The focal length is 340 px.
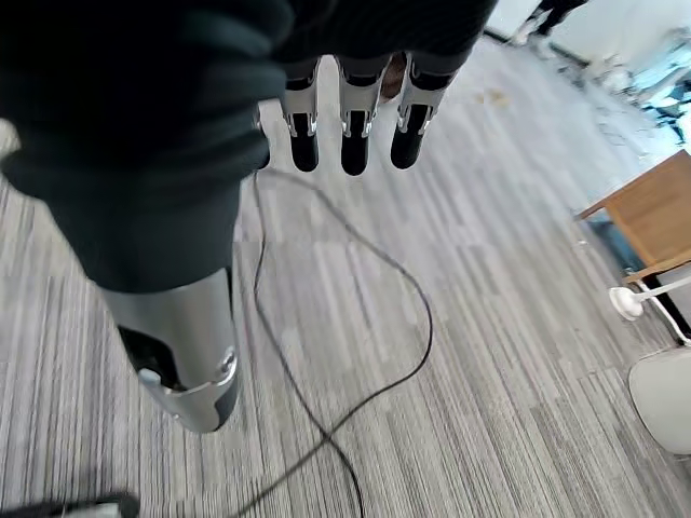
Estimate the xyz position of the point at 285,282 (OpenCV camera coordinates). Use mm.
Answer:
(-96, 17, 755)

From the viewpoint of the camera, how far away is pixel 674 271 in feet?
4.501

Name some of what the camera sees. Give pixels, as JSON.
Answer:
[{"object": "grey plank floor", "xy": [475, 357]}]

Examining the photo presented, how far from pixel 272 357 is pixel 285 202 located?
40.7 centimetres

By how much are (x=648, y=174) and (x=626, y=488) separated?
1.251m

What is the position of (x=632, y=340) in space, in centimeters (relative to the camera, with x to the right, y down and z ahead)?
(108.6, 23.6, 121.4)

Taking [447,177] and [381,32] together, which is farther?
[447,177]

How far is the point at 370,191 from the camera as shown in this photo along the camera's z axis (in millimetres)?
1031

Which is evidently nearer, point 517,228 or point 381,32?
point 381,32

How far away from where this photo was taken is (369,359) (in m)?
0.752

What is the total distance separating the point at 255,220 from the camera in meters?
0.803

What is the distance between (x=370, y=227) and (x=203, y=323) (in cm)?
91.2

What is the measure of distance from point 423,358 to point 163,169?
33.06 inches

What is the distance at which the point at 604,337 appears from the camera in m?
1.146

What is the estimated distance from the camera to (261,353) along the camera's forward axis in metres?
0.654

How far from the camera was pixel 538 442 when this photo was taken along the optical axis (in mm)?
824

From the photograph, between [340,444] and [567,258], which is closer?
[340,444]

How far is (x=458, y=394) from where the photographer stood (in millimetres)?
801
